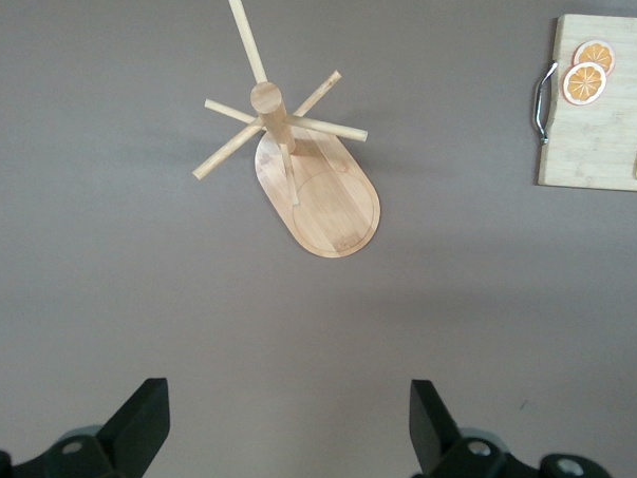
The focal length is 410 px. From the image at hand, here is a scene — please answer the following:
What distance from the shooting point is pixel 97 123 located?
0.596 metres

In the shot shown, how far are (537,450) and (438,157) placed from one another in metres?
0.502

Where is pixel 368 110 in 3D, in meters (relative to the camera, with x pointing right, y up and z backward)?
(0.072, 0.188, -0.604)

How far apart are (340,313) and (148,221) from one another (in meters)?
0.323

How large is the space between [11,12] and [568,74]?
0.793 metres

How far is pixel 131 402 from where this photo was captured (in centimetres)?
13.0

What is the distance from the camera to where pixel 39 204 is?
0.604 m

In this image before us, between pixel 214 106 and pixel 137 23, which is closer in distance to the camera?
pixel 214 106

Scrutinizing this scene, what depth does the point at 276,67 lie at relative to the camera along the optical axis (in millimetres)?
595

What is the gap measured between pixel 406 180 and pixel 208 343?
0.391 metres

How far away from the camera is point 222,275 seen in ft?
2.038

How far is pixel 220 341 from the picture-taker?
2.070ft

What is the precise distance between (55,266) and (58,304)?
0.194ft

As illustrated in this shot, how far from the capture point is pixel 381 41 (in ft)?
1.952

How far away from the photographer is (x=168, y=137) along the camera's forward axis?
1.969ft

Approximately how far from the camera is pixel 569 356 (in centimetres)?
64.5

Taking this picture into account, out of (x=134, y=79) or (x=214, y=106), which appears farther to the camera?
(x=134, y=79)

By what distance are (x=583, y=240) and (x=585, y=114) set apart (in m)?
0.186

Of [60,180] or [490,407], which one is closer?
[60,180]

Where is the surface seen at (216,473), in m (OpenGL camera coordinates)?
(-0.167, -0.383, -0.652)

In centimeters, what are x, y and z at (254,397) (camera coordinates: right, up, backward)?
(-10.2, -25.1, -64.1)
